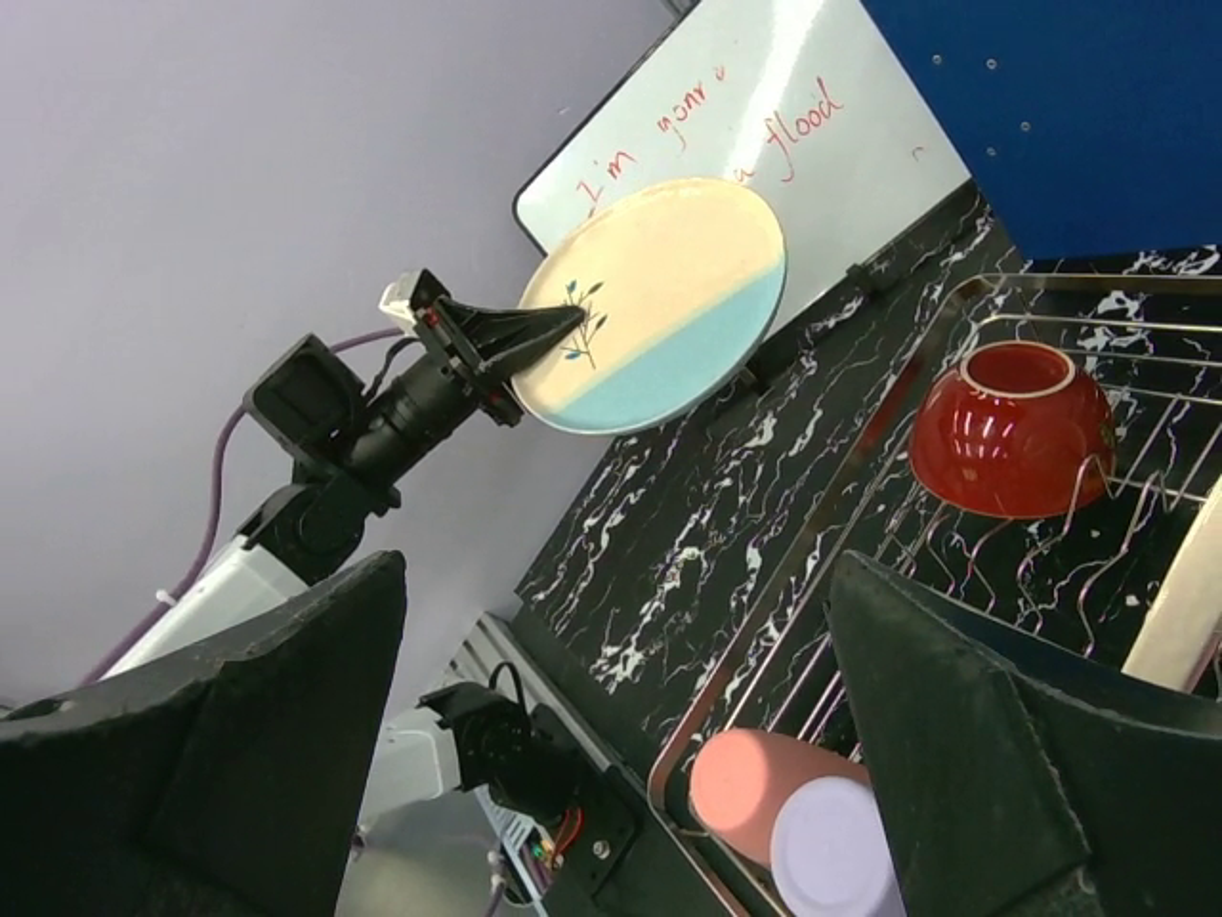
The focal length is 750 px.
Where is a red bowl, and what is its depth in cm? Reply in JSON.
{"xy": [1007, 428], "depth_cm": 40.7}
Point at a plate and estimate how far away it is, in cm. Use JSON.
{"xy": [676, 272], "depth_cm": 50.5}
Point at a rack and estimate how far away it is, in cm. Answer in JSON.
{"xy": [1075, 577], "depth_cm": 45.1}
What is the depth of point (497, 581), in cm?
92.6
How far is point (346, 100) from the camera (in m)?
0.730
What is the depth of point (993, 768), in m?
0.082
